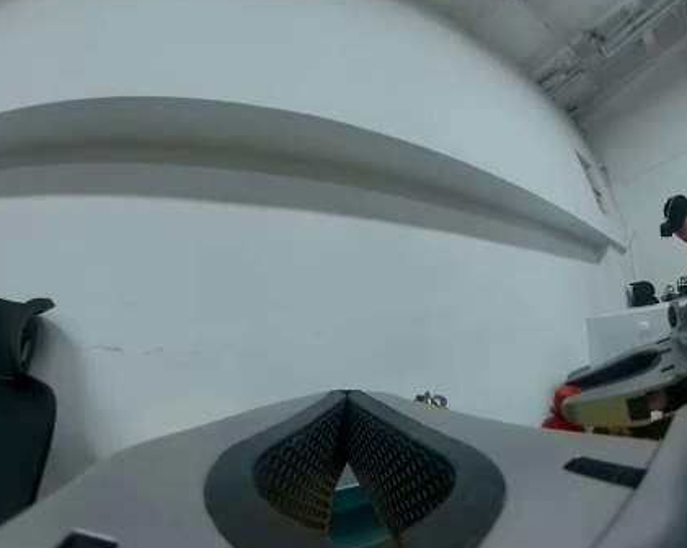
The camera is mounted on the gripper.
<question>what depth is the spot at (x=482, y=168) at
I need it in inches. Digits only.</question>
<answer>27.0</answer>
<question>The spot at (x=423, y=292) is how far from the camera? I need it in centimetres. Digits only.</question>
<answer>68.5</answer>
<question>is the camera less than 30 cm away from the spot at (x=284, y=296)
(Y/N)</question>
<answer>N</answer>
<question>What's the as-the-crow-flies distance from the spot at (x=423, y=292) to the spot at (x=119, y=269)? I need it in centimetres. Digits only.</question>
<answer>76.0</answer>
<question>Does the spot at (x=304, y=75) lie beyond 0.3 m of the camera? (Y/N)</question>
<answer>Y</answer>
